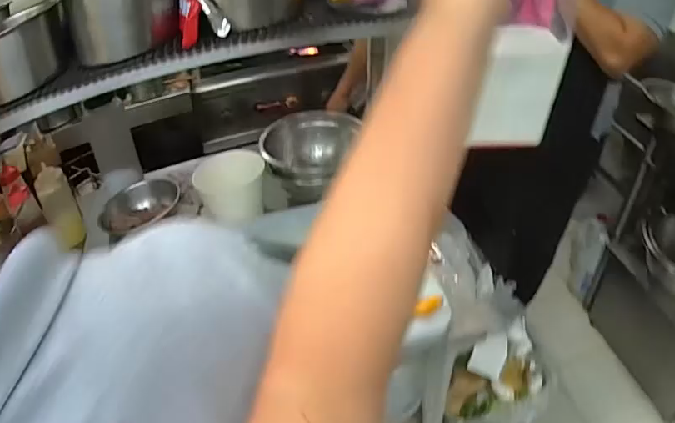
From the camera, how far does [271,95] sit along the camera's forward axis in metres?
2.087

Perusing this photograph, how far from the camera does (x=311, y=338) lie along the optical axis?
0.255 m

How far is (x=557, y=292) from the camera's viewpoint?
1926mm

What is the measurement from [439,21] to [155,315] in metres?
0.209

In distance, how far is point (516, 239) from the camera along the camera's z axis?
1567 millimetres

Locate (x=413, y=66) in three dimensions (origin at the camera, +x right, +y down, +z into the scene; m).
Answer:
(0.037, -0.078, 0.265)

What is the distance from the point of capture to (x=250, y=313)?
0.985ft

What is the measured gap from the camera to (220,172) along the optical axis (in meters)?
0.999

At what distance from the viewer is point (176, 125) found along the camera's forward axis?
79.39 inches

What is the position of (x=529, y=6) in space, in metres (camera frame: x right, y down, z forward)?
(0.272, -0.334, 0.717)

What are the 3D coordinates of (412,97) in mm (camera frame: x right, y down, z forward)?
(37, -61, 264)

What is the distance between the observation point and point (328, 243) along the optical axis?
26.9 centimetres

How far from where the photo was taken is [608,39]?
897mm
